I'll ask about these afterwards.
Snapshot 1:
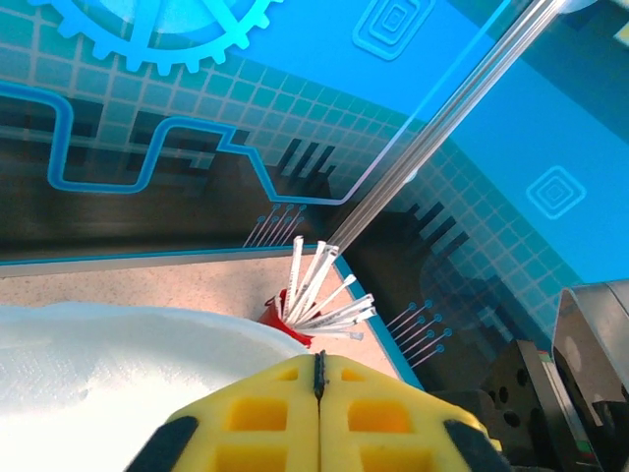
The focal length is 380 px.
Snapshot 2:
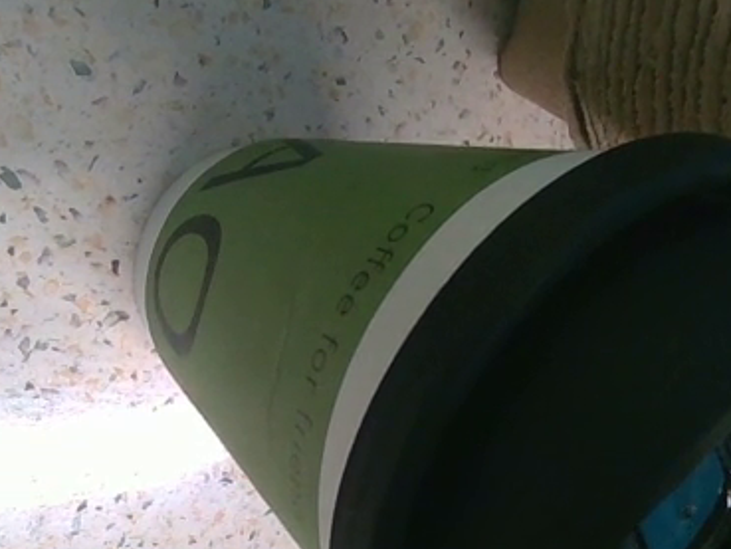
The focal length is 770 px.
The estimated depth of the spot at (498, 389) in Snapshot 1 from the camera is 0.165 m.
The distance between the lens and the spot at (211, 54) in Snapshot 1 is 0.484 m.
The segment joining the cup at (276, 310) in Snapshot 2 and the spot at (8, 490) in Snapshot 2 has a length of 0.099 m.
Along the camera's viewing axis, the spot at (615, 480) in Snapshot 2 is 0.074 m out.
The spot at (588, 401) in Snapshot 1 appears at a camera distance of 0.125 m.
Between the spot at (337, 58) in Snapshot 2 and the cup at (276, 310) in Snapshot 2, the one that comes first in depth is the cup at (276, 310) in Snapshot 2.
